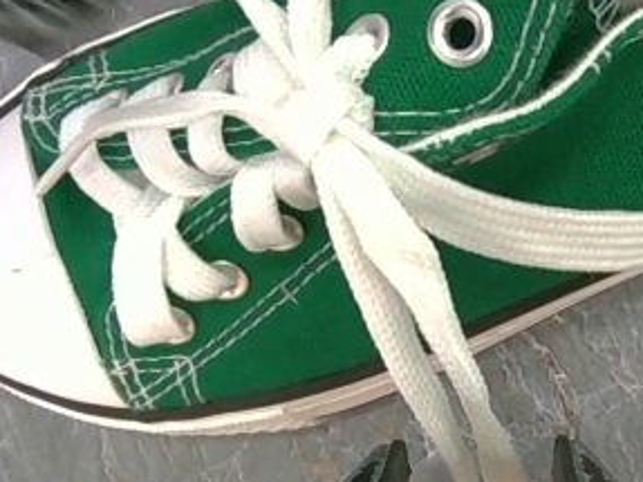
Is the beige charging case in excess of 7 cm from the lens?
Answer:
I can't tell, because I don't see any beige charging case.
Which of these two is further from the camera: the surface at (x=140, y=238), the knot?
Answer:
Given the surface at (x=140, y=238) and the knot, the farther one from the lens is the surface at (x=140, y=238).
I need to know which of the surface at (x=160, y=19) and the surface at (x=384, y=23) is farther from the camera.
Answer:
Depth comparison of the surface at (x=160, y=19) and the surface at (x=384, y=23): the farther is the surface at (x=160, y=19).
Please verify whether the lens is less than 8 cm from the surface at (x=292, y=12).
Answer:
no
